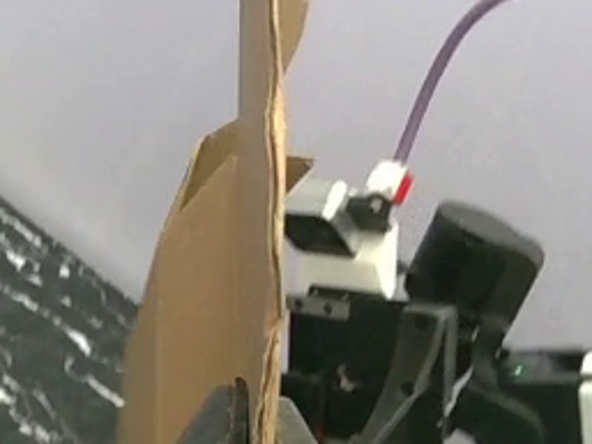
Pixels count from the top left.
depth order the spot at x=3, y=433 vs the spot at x=12, y=21 - farther = spot at x=12, y=21
the spot at x=459, y=88 depth (centimeters) = 80
distance from camera to the spot at x=100, y=383 (centimeters) = 74
the spot at x=445, y=86 camera distance (centimeters) = 80
the spot at x=348, y=316 depth (centimeters) = 48
